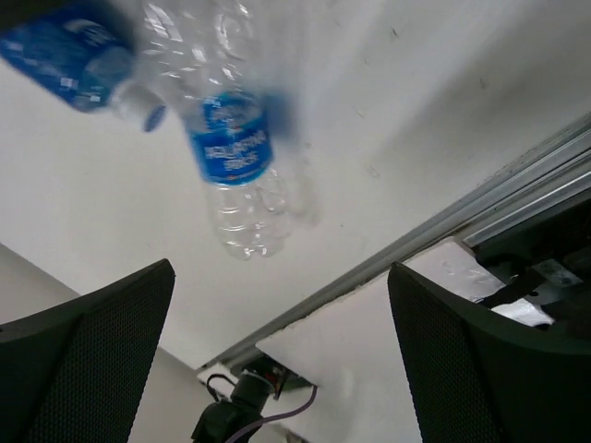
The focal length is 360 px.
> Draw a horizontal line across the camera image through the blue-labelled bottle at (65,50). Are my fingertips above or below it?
Below
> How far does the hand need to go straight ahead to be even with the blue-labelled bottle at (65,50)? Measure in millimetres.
160 millimeters
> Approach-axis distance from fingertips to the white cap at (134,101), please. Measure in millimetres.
152 millimeters
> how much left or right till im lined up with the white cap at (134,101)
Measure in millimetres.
Left 112 millimeters
